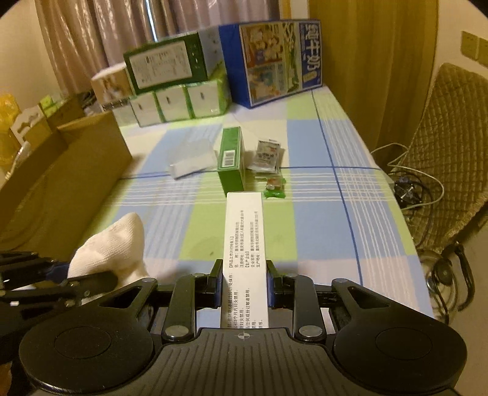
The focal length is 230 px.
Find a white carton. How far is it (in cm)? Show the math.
Position in the image: (244, 243)
Edge pixels: (223, 260), (266, 260)
Apparent size = 266 - 223 = 43 px
Real size ≈ 2.4 cm
Distance from the camera = focal length · real size / apparent size = 230 · 2.4 / 43 = 12.8 cm
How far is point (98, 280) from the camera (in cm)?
15.6
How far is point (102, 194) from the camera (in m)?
0.38
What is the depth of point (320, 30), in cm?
47.7
